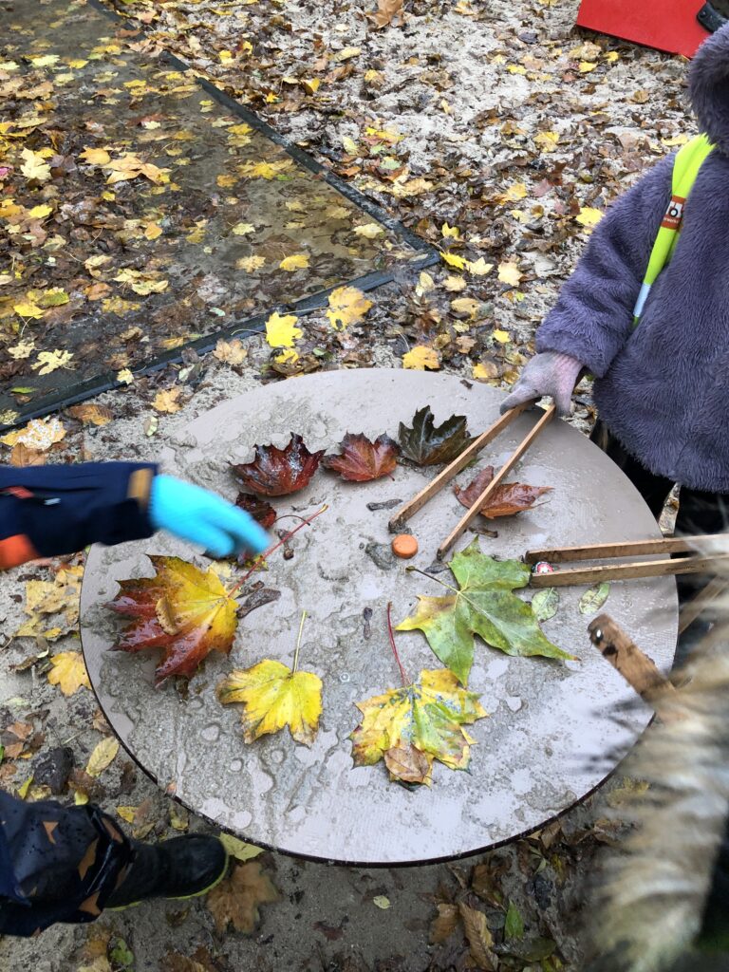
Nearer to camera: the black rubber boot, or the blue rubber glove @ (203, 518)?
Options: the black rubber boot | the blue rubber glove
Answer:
the blue rubber glove
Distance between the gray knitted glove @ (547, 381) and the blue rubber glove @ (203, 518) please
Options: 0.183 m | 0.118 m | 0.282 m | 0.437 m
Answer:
0.437 m
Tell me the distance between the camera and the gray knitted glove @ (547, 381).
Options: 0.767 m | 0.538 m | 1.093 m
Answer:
1.093 m
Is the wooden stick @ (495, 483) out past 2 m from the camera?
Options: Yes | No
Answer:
No
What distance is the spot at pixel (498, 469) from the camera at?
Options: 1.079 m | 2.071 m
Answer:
1.079 m
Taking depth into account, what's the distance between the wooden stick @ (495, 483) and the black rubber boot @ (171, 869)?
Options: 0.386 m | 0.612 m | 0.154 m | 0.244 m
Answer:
0.612 m
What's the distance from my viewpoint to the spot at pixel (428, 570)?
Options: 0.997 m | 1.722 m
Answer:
0.997 m
